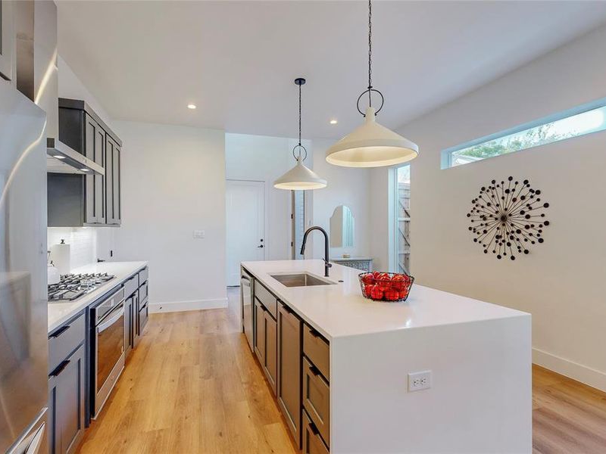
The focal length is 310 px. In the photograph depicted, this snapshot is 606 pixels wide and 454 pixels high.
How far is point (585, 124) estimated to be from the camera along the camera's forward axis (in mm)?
2600

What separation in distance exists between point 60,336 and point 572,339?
3.61 meters

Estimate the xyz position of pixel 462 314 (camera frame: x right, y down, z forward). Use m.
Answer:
(0.77, 0.42, 1.51)

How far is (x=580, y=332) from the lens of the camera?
101 inches

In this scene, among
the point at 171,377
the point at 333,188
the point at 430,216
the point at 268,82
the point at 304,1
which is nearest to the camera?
the point at 304,1

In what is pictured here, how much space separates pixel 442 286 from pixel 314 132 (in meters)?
2.93

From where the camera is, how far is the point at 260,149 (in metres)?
6.56

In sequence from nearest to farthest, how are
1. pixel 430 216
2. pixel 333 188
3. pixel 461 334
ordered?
1. pixel 461 334
2. pixel 430 216
3. pixel 333 188

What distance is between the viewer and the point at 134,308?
3.00 m

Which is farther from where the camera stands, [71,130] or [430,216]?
[430,216]

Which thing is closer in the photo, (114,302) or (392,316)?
(392,316)

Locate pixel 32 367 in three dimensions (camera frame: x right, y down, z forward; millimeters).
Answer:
(-851, 443, 990)

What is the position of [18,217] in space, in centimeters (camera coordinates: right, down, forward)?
(-83, -3, 92)

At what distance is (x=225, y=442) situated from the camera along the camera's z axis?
72.6 inches

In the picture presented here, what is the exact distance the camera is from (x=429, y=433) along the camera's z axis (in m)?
1.34

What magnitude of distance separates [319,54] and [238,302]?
3.98 metres

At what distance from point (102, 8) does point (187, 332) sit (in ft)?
10.5

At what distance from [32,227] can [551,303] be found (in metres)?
3.61

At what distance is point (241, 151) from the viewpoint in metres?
6.42

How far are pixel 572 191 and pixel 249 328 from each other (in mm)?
3117

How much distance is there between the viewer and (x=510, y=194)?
313 centimetres

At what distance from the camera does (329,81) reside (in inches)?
127
